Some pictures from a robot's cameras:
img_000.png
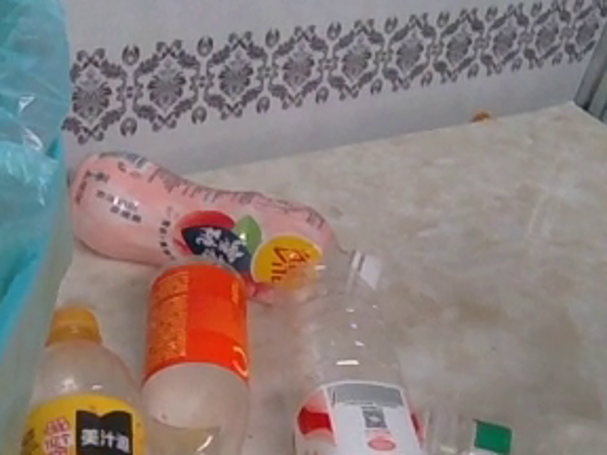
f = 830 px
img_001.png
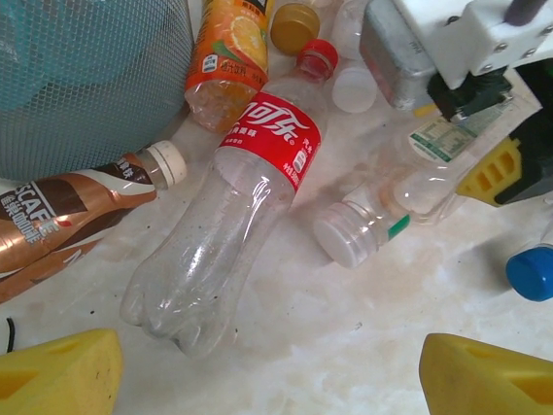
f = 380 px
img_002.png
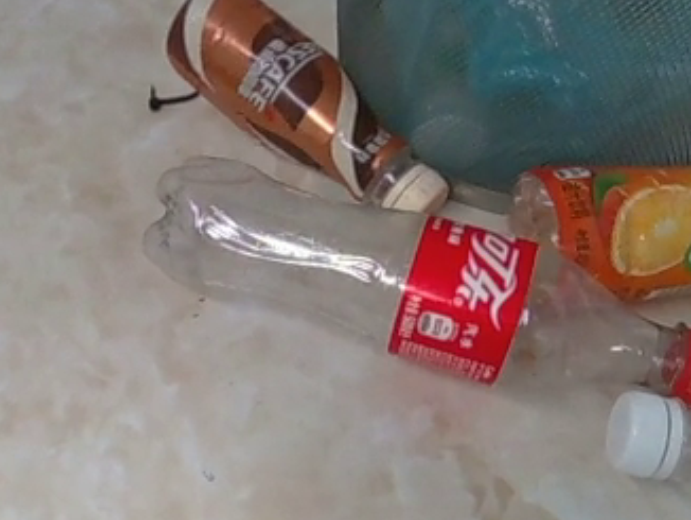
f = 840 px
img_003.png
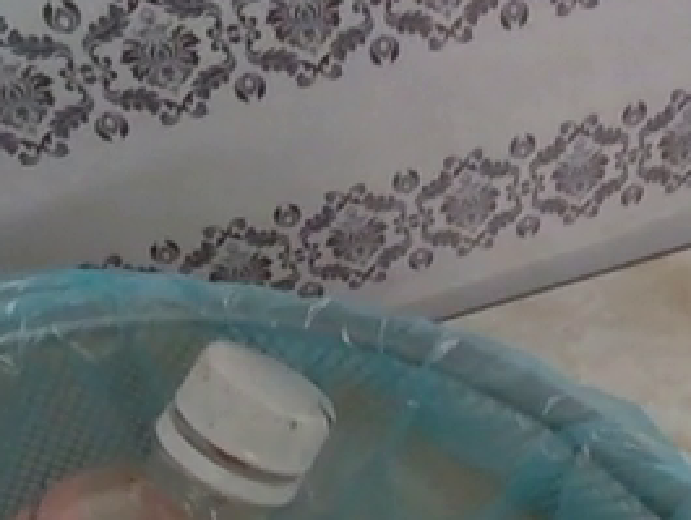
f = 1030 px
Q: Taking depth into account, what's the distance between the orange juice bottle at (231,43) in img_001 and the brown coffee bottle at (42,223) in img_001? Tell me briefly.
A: Looks like 17.2 cm.
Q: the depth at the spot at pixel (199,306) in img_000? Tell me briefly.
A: Estimated at 45.1 cm.
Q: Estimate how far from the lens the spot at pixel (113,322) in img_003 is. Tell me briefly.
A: Around 22.1 cm.
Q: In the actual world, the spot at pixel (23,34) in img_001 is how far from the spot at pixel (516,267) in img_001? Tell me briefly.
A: Close to 29.2 cm.
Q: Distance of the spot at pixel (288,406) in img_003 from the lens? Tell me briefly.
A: Approximately 20.4 cm.
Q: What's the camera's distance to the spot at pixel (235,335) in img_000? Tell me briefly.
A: The camera is 44.6 cm from the spot at pixel (235,335) in img_000.
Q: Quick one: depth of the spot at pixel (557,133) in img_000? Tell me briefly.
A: It's roughly 84.2 cm from the lens.
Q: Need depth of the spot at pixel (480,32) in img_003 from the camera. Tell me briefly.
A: It's about 44.8 cm away.
